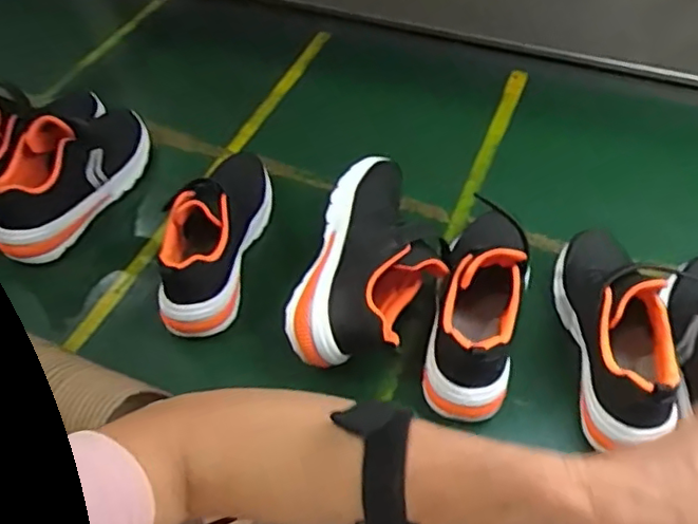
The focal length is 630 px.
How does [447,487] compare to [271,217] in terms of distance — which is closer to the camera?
[447,487]

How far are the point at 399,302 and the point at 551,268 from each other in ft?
0.633

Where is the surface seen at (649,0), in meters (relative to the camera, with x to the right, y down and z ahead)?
(0.505, -0.439, 1.033)

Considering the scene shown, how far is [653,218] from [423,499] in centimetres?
75.3

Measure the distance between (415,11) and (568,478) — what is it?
991 millimetres

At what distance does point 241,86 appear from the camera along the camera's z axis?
1077 mm

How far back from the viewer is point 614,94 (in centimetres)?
93.9

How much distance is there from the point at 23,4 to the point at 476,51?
86.5cm

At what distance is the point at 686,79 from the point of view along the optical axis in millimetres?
905

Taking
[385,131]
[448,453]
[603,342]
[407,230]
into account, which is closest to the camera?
[448,453]

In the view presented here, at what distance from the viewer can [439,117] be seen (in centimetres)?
101.4

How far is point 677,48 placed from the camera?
1.057 metres

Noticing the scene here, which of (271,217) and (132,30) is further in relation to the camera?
(132,30)

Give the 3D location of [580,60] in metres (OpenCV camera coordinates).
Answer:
(0.358, -0.311, 0.957)

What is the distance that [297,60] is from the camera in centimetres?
102.0

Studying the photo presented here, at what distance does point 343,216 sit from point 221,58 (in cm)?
54.7

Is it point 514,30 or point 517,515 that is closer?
point 517,515

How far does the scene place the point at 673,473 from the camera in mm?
269

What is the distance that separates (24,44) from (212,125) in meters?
0.460

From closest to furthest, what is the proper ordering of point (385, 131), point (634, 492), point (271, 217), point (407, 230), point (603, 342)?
point (634, 492), point (603, 342), point (407, 230), point (271, 217), point (385, 131)

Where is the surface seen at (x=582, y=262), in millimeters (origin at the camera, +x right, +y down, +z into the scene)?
(261, 1, 695)

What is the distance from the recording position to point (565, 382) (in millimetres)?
644

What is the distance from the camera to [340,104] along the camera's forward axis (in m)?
1.015
